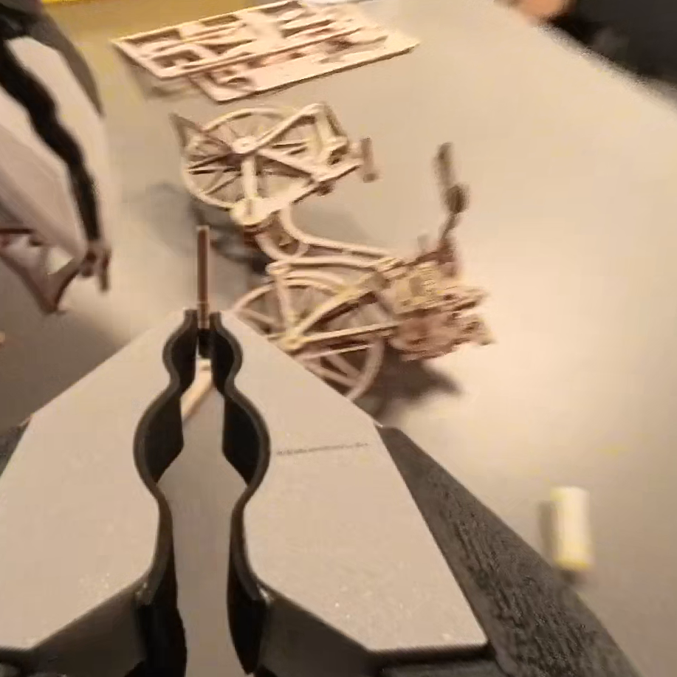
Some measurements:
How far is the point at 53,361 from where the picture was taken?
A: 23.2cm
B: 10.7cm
A
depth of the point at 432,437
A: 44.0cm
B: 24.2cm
B
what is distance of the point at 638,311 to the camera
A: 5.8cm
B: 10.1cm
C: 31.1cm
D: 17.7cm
C
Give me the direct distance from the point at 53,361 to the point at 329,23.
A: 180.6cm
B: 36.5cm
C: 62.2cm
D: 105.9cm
B
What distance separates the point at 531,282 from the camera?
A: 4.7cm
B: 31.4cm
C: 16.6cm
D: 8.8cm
B
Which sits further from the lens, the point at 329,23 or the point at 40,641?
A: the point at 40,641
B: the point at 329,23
B
